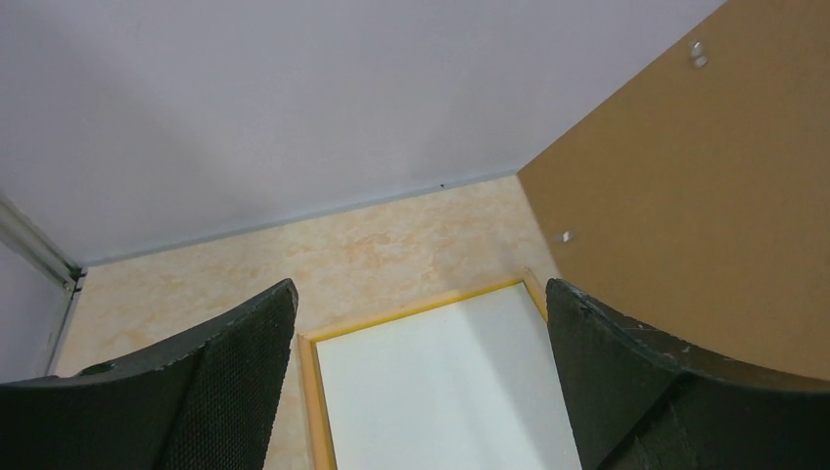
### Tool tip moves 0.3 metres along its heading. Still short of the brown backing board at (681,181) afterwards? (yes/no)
No.

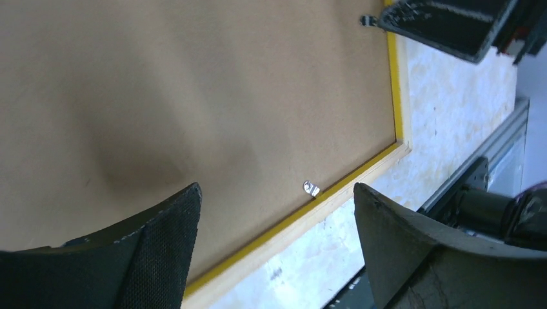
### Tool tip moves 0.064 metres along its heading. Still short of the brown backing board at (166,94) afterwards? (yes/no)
No.

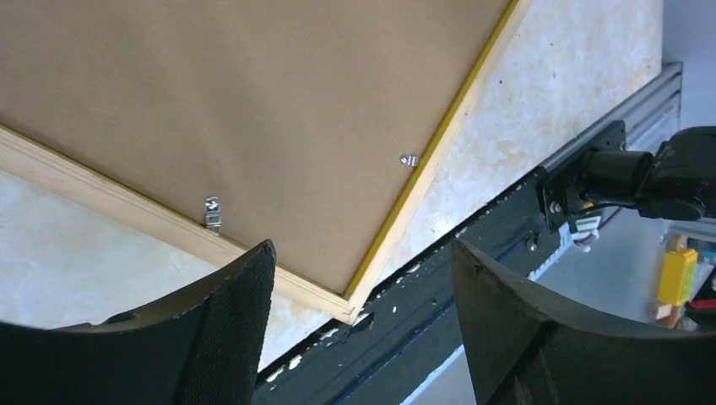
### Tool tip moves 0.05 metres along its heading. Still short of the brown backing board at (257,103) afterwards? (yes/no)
Yes.

